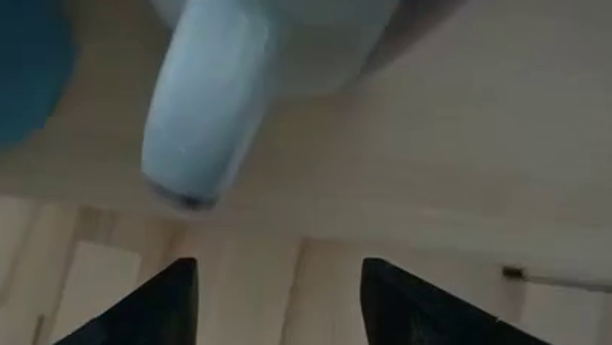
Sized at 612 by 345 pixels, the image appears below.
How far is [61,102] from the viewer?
153 millimetres

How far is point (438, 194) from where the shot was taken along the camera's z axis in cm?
16.3

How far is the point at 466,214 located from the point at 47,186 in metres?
0.135

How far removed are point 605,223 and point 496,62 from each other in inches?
2.44

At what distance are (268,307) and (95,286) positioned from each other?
105 millimetres

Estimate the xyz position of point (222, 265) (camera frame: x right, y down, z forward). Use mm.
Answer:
(-51, 56, 290)

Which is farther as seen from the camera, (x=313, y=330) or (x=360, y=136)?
(x=313, y=330)

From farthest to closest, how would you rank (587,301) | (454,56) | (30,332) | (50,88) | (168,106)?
(587,301)
(30,332)
(454,56)
(50,88)
(168,106)

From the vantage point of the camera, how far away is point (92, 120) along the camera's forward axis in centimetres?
15.3

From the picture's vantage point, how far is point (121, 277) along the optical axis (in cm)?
28.2

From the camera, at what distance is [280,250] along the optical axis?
0.296 meters

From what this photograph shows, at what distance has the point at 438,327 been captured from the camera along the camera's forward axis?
0.075 meters

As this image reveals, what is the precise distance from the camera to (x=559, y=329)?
1.013 feet

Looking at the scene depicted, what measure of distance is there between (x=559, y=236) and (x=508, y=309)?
6.32 inches

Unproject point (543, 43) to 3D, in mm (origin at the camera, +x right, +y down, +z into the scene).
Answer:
(78, -43, 175)

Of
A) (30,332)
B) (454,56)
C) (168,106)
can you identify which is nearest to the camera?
(168,106)

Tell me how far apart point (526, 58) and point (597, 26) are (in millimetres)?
27

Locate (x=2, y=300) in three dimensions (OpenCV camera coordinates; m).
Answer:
(-0.184, 0.077, 0.272)

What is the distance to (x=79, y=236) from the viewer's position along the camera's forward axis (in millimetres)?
283

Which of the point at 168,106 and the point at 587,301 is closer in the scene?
the point at 168,106

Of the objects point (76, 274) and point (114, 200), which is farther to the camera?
point (76, 274)

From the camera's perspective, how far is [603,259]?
6.52 inches

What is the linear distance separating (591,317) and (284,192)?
0.818 feet
